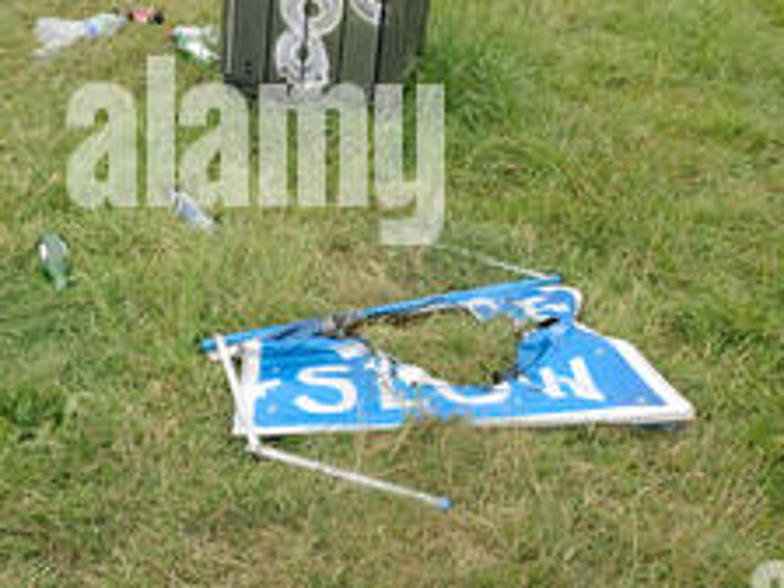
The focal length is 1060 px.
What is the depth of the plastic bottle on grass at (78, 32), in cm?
456.6
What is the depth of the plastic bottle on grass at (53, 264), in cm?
303.2
